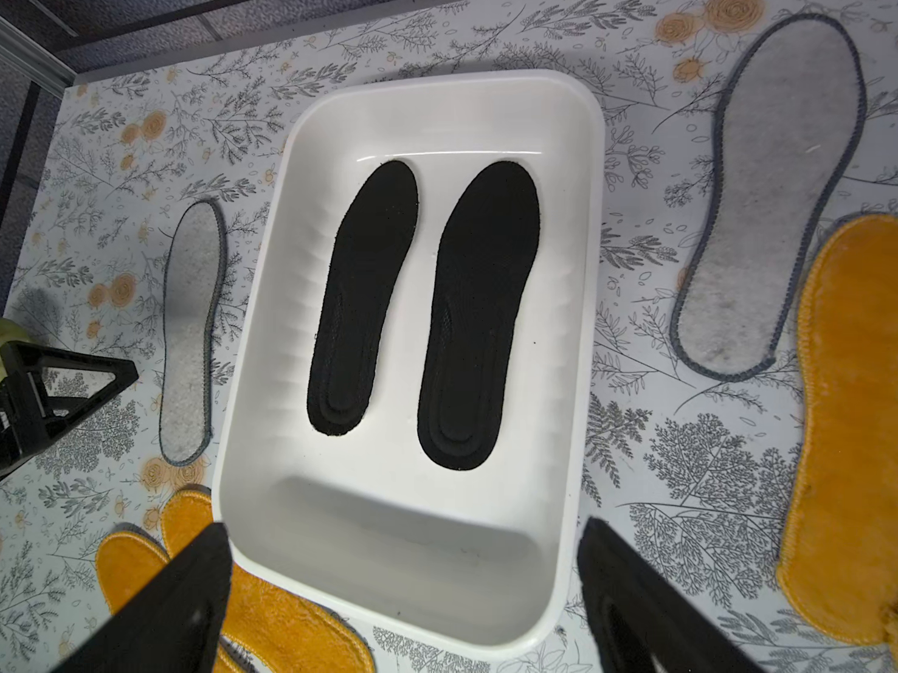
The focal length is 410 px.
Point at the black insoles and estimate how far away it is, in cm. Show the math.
Position in the image: (368, 298)
Edges: (322, 433), (394, 161)
Apparent size = sqrt((394 - 322)^2 + (433 - 161)^2) = 281 px
True size: about 23.3 cm
Distance = focal length * true size / apparent size = 410 * 23.3 / 281 = 34.0 cm
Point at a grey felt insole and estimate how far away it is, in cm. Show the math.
Position in the image: (773, 197)
Edges: (692, 369), (829, 17)
Apparent size = sqrt((829 - 692)^2 + (369 - 17)^2) = 378 px
True size: about 26.4 cm
Distance = focal length * true size / apparent size = 410 * 26.4 / 378 = 28.6 cm
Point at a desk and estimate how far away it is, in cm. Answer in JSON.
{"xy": [695, 450], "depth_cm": 27.2}
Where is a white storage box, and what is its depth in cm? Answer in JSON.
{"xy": [587, 322], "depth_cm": 24.3}
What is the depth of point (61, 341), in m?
0.493
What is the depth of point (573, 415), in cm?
23.6
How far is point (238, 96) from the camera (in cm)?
48.3
